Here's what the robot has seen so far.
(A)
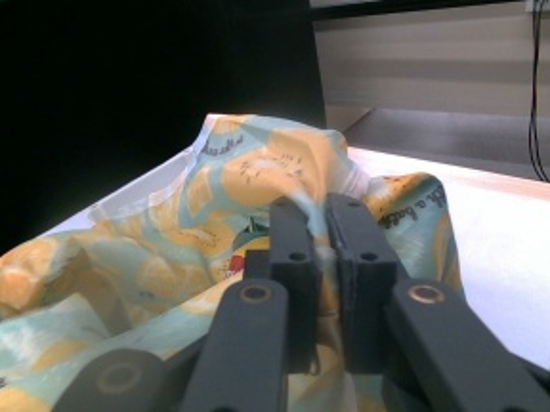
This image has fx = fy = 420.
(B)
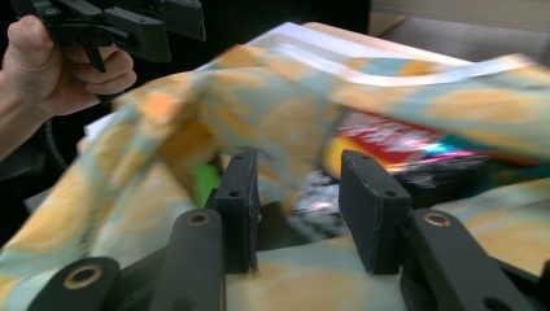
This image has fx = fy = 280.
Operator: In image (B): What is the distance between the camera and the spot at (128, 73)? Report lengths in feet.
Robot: 0.8 feet
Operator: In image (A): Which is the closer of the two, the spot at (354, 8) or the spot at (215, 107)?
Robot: The spot at (354, 8)
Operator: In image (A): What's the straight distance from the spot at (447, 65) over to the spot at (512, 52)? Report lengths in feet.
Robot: 0.7 feet
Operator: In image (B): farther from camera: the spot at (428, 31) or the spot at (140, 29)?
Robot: The spot at (428, 31)
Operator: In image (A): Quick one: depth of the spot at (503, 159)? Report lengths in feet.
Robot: 5.1 feet
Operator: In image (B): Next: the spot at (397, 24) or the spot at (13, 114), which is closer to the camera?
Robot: The spot at (13, 114)
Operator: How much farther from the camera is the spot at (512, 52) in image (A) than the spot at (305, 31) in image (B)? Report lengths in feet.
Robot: 2.1 feet
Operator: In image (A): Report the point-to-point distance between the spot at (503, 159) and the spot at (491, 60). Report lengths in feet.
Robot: 1.3 feet
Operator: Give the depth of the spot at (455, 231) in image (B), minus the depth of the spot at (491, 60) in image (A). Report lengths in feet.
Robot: -4.1 feet
